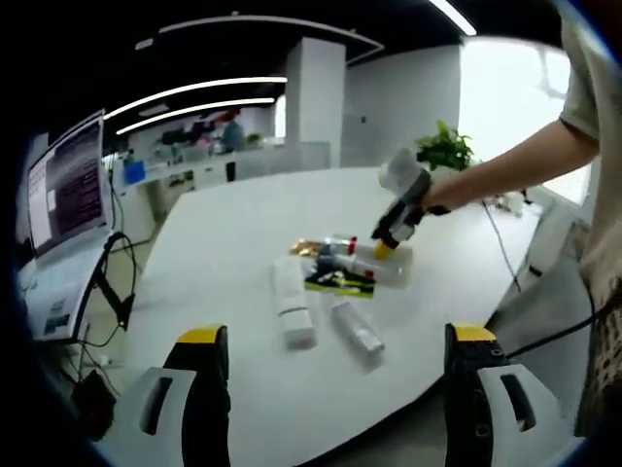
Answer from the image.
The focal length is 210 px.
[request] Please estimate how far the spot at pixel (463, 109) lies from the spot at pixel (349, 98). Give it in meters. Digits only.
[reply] 2.08
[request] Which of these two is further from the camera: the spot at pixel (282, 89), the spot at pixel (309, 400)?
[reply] spot at pixel (282, 89)
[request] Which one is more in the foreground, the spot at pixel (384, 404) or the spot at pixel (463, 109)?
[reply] spot at pixel (384, 404)
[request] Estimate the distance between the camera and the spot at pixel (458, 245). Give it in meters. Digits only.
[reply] 0.47
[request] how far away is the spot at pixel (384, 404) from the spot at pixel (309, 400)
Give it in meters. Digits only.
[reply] 0.08
